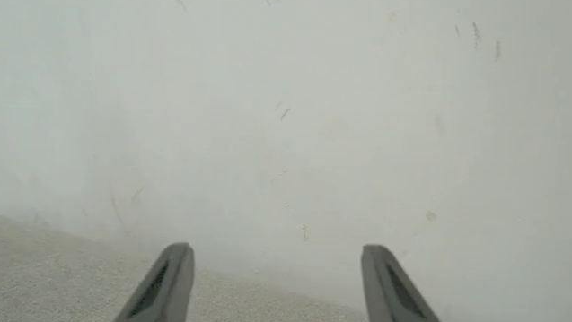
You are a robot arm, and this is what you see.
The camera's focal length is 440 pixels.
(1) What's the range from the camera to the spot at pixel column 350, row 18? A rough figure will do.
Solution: Approximately 38cm
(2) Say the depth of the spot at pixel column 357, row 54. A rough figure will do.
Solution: Approximately 39cm
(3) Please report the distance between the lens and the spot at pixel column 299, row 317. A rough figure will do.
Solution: Approximately 33cm
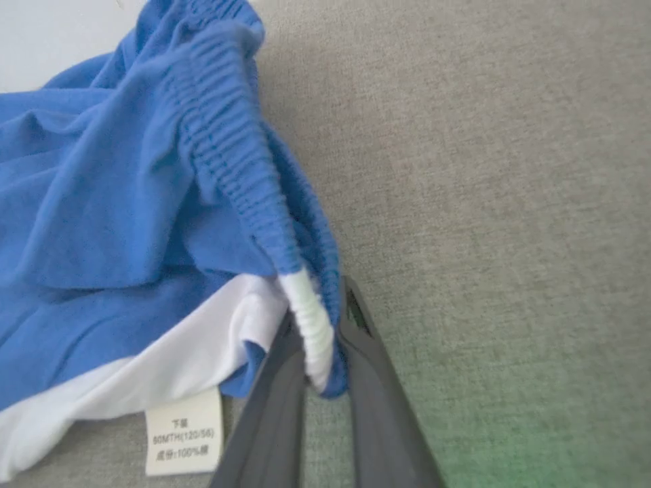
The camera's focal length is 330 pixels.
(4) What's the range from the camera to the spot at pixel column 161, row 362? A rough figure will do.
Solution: Approximately 10cm
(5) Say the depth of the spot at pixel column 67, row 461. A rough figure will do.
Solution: Approximately 11cm
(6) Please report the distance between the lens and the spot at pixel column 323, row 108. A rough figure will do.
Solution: Approximately 15cm
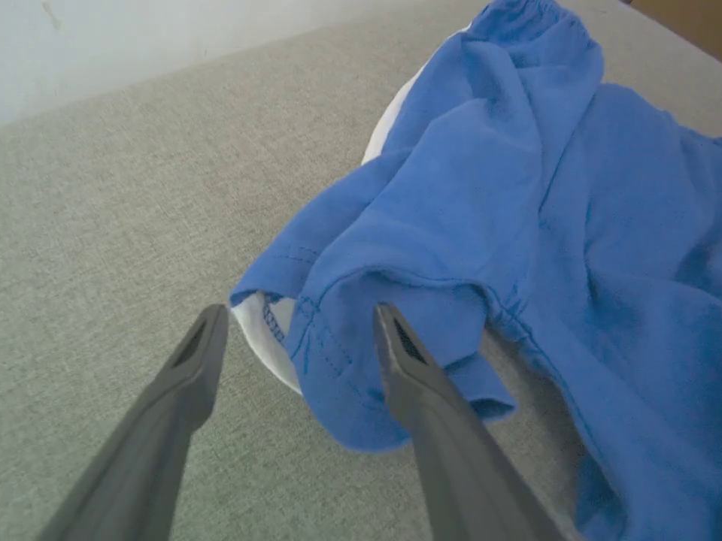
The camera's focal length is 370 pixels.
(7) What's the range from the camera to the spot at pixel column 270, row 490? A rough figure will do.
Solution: Approximately 12cm
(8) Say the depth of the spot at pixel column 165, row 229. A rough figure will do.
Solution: Approximately 18cm
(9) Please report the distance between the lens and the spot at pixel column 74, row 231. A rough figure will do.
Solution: Approximately 17cm
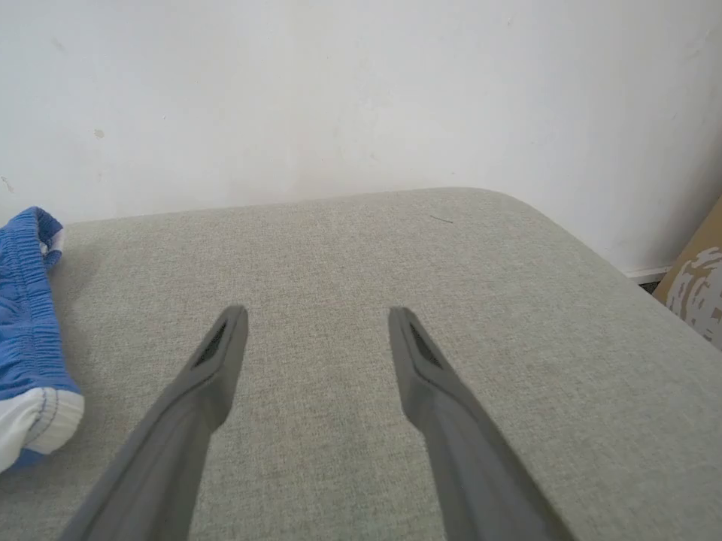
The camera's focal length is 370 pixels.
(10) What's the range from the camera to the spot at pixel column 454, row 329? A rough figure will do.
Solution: Approximately 21cm
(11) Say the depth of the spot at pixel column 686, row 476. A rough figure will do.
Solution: Approximately 16cm
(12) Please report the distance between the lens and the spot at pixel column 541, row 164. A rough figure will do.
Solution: Approximately 55cm
